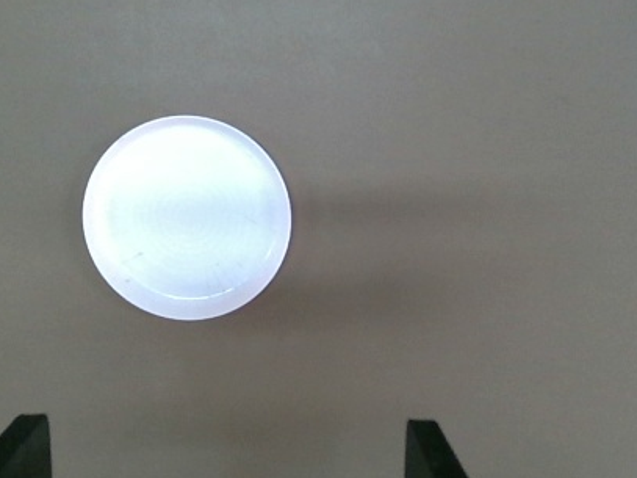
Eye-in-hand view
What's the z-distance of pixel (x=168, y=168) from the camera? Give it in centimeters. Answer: 53.3cm.
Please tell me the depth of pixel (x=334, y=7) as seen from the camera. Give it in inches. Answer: I'd say 20.4in.
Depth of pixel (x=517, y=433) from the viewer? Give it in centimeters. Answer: Roughly 62.3cm.
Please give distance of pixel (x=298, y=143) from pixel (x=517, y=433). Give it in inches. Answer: I get 14.2in.
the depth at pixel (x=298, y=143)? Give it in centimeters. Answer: Around 54.2cm.
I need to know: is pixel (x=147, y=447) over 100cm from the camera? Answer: no
